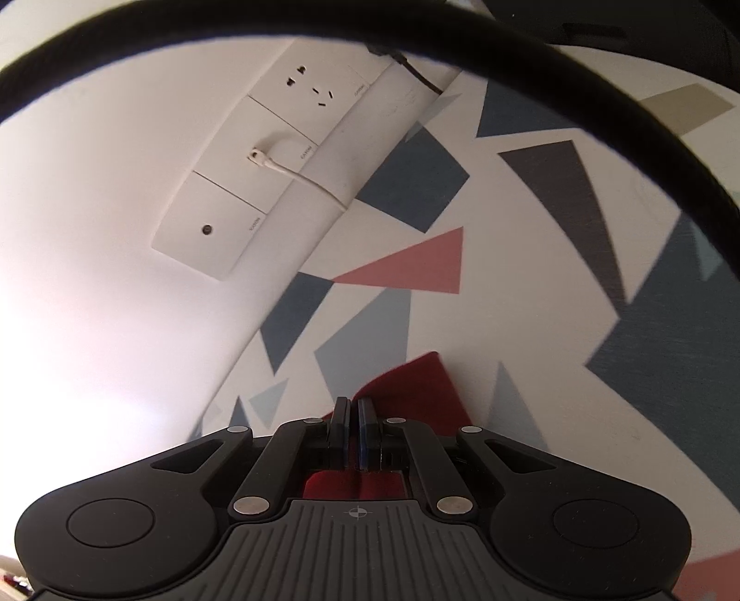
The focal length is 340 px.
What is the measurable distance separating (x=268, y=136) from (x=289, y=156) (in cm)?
2.8

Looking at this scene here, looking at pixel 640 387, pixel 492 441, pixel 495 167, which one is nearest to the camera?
pixel 492 441

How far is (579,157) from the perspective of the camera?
0.167 meters

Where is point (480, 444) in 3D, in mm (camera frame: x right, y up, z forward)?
(32, -31, 79)

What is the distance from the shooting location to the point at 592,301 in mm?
145

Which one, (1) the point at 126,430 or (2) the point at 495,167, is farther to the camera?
(1) the point at 126,430

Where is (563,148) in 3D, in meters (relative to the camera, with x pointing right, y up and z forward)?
(0.140, 0.114, 0.176)

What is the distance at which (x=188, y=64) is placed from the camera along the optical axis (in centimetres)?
19.7

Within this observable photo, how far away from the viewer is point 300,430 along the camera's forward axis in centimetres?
9.0

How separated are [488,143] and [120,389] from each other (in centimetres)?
44.3

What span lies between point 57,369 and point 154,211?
21.8cm

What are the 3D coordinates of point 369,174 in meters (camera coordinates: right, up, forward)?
(0.017, 0.143, 0.315)

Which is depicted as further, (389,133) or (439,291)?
(389,133)

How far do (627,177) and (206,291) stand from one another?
1.173 feet

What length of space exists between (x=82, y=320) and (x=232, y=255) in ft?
0.573

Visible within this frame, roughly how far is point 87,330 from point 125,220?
126 millimetres

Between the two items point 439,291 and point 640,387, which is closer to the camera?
point 640,387

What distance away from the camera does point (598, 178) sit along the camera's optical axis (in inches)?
6.12

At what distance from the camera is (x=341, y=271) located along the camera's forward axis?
295 mm

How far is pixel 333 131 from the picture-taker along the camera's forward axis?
280mm

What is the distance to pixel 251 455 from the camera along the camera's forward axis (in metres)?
0.083

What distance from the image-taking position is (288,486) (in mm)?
64

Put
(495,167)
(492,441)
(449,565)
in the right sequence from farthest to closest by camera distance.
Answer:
(495,167), (492,441), (449,565)
